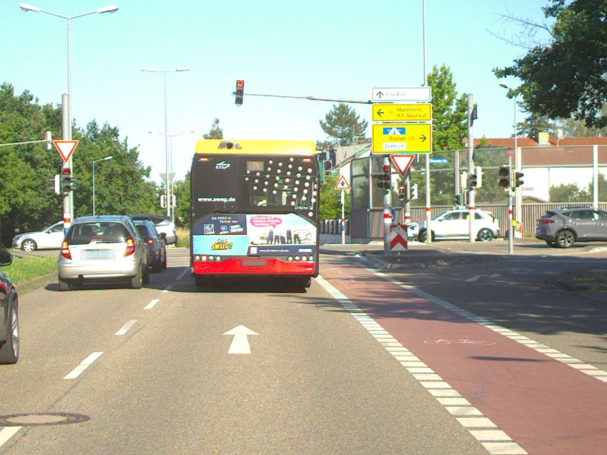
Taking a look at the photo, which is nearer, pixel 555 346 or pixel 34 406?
pixel 34 406

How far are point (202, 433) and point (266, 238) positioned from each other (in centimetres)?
2046

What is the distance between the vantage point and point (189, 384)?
15037 mm

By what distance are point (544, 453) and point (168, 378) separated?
17.9 ft

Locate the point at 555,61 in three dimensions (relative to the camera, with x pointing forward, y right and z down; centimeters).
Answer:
(3835, 588, -384)

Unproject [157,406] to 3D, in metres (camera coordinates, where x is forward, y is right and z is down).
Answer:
(13.20, -1.17, 1.43)

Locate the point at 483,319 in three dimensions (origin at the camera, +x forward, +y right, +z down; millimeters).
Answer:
(25437, 2777, 1411)

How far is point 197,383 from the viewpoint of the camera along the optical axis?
1515 cm

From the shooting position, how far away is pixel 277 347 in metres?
19.5

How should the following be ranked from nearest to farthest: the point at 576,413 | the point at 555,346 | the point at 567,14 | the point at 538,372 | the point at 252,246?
the point at 576,413, the point at 538,372, the point at 555,346, the point at 252,246, the point at 567,14

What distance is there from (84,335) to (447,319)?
20.7ft

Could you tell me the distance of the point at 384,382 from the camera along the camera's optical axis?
15.4 metres

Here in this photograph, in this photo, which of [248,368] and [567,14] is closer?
[248,368]

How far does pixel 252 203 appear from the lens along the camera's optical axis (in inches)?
1261

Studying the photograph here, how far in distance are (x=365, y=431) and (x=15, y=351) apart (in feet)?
18.7

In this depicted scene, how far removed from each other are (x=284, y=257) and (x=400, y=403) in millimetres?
18590

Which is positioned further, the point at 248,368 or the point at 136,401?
the point at 248,368

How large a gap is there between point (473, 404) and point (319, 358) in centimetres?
447

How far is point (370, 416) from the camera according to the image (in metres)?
12.8

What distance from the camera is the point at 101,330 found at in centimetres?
2231

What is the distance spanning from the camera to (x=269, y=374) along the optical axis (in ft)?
53.0

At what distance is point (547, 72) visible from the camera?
3875 cm

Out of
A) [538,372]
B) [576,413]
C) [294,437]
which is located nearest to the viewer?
[294,437]
